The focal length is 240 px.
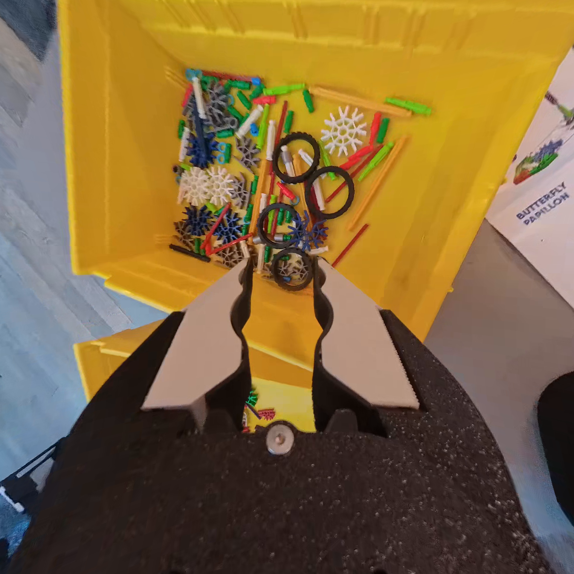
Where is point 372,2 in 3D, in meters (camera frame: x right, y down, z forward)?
(0.044, -0.147, 0.124)

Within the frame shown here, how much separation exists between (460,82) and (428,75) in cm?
2.0

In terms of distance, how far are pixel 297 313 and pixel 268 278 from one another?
0.06 meters

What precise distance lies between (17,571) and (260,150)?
26.0 centimetres

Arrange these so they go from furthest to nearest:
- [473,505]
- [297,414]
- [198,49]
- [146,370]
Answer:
[297,414], [198,49], [146,370], [473,505]

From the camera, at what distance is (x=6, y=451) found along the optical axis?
225.5 cm

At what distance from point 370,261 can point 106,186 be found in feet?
0.80

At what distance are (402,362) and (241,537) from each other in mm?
58

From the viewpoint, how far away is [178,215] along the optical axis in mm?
277

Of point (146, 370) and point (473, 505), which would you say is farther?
point (146, 370)

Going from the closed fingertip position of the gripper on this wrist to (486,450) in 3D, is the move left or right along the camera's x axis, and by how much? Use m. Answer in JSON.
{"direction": "right", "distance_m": 0.045}

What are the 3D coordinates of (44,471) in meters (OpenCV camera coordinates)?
(-1.854, 1.417, 1.845)

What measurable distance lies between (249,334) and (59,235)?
1.172ft

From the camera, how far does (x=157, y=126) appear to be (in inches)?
9.05

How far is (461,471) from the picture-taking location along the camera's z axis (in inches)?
2.00

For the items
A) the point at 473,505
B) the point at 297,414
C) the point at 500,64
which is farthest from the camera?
the point at 297,414

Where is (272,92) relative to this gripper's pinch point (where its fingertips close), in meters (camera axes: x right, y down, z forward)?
(-0.013, -0.158, 0.061)

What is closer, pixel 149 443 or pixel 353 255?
pixel 149 443

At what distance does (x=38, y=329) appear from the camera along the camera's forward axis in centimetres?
159.9

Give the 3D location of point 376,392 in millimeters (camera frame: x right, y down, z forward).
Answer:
(24, 29, 66)

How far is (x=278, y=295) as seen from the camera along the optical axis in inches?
9.47

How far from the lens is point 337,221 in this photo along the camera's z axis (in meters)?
0.23

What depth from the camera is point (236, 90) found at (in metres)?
0.23

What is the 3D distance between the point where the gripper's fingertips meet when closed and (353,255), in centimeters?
10.3

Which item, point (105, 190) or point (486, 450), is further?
point (105, 190)

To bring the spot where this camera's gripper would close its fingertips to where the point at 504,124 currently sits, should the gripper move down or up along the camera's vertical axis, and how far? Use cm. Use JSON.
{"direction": "up", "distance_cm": 8.2}

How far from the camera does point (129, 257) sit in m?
0.24
